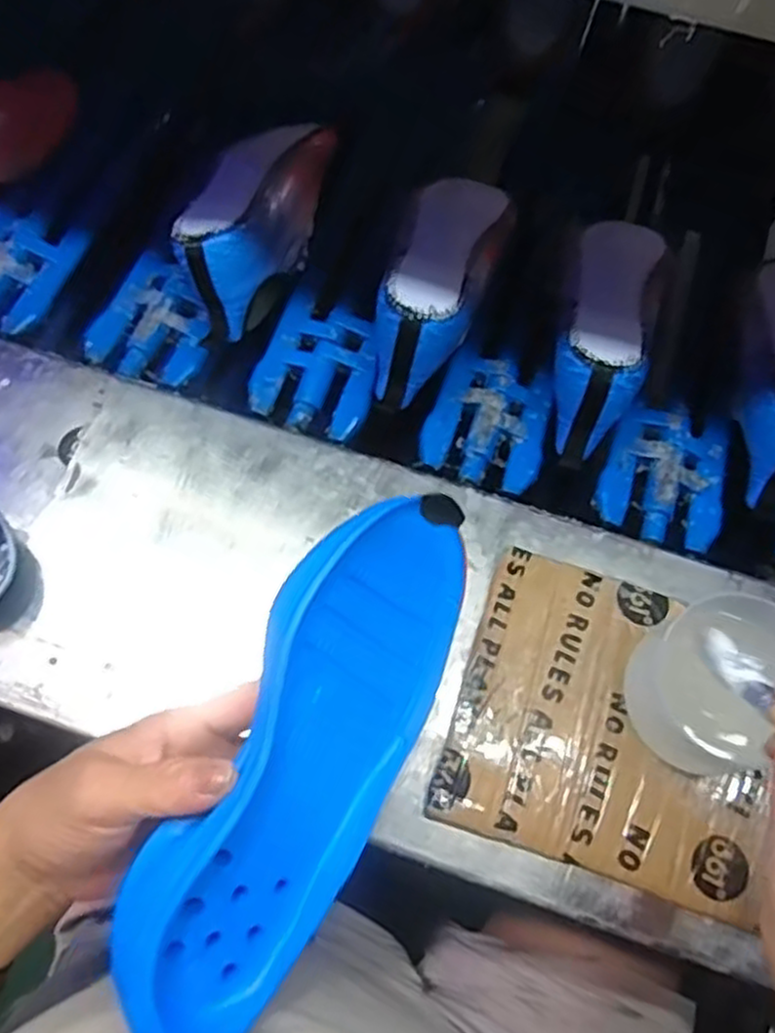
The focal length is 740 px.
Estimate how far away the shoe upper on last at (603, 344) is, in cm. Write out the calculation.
Opposite edges: (619, 222), (577, 468)
True span ≈ 19.3 cm
Span in the image = √((619 - 577)² + (468 - 222)²) = 250 px
Depth = focal length × true span / span in the image = 740 × 19.3 / 250 = 57.1 cm
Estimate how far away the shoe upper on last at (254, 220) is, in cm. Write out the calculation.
Opposite edges: (333, 131), (206, 310)
True span ≈ 17.6 cm
Span in the image = √((333 - 206)² + (310 - 131)²) = 219 px
Depth = focal length × true span / span in the image = 740 × 17.6 / 219 = 59.5 cm
